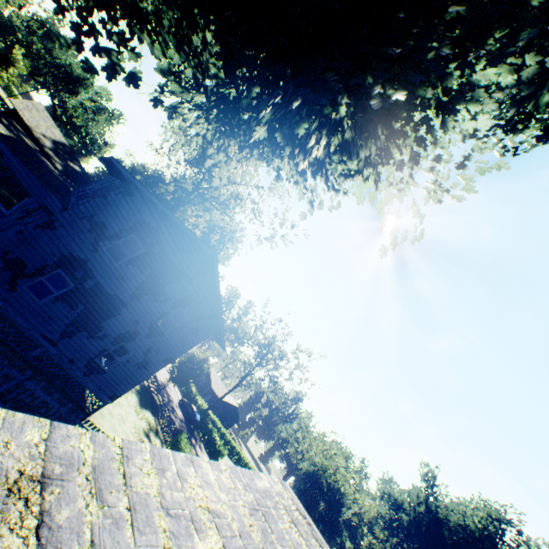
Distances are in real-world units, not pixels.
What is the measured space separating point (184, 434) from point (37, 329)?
51.9 feet

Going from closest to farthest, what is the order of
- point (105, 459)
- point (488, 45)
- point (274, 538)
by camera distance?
point (105, 459) < point (488, 45) < point (274, 538)

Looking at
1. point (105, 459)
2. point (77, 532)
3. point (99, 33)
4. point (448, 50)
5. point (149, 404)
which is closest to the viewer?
point (77, 532)

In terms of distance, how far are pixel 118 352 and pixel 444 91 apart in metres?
19.1

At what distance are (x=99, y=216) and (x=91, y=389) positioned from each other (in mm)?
9589

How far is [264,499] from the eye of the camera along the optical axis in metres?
4.06

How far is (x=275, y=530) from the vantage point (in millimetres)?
3633

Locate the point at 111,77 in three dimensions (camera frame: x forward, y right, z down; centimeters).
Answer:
(1240, -738, -889)

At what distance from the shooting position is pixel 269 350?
47.9 m

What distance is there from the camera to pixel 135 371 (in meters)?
16.2

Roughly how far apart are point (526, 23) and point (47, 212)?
15.1 meters

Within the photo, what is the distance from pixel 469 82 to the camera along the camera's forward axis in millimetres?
3551

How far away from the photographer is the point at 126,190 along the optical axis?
1295 cm

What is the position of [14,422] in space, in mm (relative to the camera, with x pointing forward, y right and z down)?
(2271, -2154, 1224)

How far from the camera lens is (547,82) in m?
3.57

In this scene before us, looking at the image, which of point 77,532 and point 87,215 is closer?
point 77,532

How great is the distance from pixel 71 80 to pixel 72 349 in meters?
81.4

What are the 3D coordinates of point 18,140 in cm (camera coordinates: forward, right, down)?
(1456, -1358, -712)

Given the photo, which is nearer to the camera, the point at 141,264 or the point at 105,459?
the point at 105,459

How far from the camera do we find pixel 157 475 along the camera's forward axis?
9.60ft

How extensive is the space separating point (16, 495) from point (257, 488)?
3.28m

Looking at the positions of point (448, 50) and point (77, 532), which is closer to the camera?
point (77, 532)

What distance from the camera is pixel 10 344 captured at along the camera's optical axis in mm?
12469
